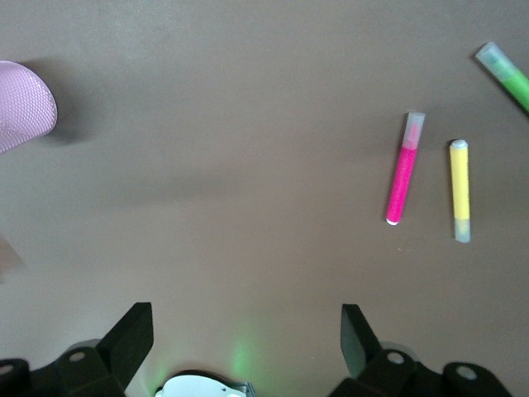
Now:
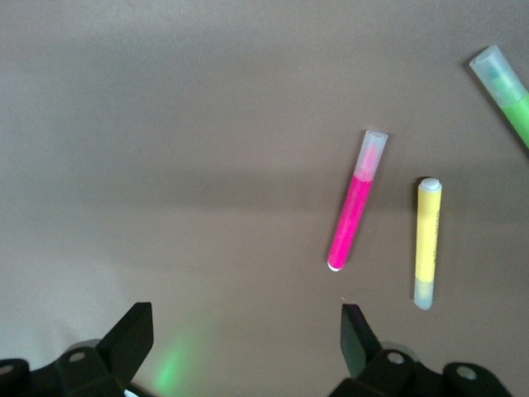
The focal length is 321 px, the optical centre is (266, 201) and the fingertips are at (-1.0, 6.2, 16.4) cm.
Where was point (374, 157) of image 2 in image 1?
[417, 131]
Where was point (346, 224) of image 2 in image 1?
[400, 186]
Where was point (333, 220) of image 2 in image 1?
[388, 184]
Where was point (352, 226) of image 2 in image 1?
[405, 186]
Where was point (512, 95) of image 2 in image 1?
[508, 72]
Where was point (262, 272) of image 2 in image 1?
[332, 239]
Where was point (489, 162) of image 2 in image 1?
[498, 122]
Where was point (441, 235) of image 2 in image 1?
[471, 180]
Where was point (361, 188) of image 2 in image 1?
[409, 156]
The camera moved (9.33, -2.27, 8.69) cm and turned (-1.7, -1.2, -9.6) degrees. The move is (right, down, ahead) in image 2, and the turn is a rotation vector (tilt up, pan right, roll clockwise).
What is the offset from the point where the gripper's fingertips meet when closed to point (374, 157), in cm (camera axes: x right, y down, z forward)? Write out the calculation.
In image 1: (417, 131)
Lens distortion: small
Corrected for the turn = (417, 131) rotated by (1.7, 1.2, 9.6) degrees = (437, 147)
Parallax in x = 437 - 374 = 63 px
Pixels from centre = 437 - 266 = 171 px
Depth = (focal length · move right - pixels from centre · move ahead) / parallax = (321 · 9.33 - 171 · 8.69) / 63 = (2994.93 - 1485.99) / 63 = 1508.94 / 63 = 24.0 cm
Right of the camera = (x - centre x) · depth / focal length = (374 - 266) · 24.0 / 321 = 8.1 cm
Down from the camera = (y - centre y) · depth / focal length = (157 - 201) · 24.0 / 321 = -3.3 cm
Offset = (right, down, depth) - fingertips = (8.1, -3.3, 24.0) - (-1.0, 6.2, 16.4) = (9.1, -9.5, 7.6) cm
Would closing now pinch that exact spot? no
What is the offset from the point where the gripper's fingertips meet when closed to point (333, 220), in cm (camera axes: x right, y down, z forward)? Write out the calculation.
In image 1: (388, 184)
Lens distortion: small
Corrected for the turn = (388, 184) rotated by (1.7, 1.2, 9.6) degrees = (398, 196)
Parallax in x = 398 - 333 = 65 px
Pixels from centre = 398 - 266 = 132 px
Depth = (focal length · move right - pixels from centre · move ahead) / parallax = (321 · 9.33 - 132 · 8.69) / 65 = (2994.93 - 1147.08) / 65 = 1847.85 / 65 = 28.4 cm
Right of the camera = (x - centre x) · depth / focal length = (333 - 266) · 28.4 / 321 = 5.9 cm
Down from the camera = (y - centre y) · depth / focal length = (220 - 201) · 28.4 / 321 = 1.7 cm
Offset = (right, down, depth) - fingertips = (5.9, 1.7, 28.4) - (-1.0, 6.2, 16.4) = (6.9, -4.5, 12.0) cm
Would closing now pinch that exact spot? no
